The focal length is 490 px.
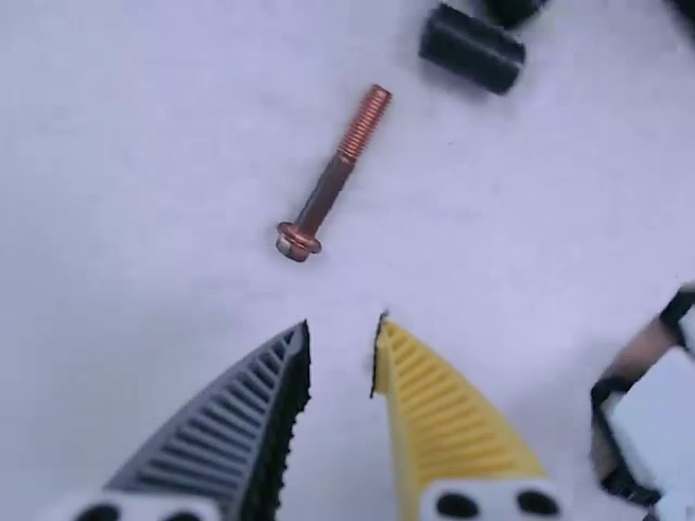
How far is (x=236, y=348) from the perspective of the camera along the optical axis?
240 mm

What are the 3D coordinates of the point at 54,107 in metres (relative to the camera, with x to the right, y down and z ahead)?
(-0.116, -0.061, 0.193)

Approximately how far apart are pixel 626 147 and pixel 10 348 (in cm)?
29.9

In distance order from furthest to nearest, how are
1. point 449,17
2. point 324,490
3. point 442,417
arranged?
point 324,490
point 449,17
point 442,417

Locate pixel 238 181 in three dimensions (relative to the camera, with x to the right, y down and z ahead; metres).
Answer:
(-0.046, -0.034, 0.204)

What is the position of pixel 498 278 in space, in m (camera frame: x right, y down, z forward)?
(0.067, 0.007, 0.221)

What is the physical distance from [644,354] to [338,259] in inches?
6.04

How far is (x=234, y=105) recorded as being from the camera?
191 mm

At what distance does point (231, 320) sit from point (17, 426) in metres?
0.147

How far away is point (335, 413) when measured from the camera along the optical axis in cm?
25.5

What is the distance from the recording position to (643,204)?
206 mm

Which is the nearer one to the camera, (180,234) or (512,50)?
(512,50)

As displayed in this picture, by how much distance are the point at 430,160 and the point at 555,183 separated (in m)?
0.053

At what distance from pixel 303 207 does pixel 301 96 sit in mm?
45

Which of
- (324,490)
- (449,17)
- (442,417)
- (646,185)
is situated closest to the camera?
(442,417)

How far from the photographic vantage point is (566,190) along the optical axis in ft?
0.669

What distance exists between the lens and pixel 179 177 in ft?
0.669

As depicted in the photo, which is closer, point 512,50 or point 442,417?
point 442,417

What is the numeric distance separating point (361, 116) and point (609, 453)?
0.702 ft

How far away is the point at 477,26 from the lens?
166 millimetres

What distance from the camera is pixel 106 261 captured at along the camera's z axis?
0.221 m

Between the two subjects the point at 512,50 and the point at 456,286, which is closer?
the point at 512,50

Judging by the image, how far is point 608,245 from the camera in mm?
213
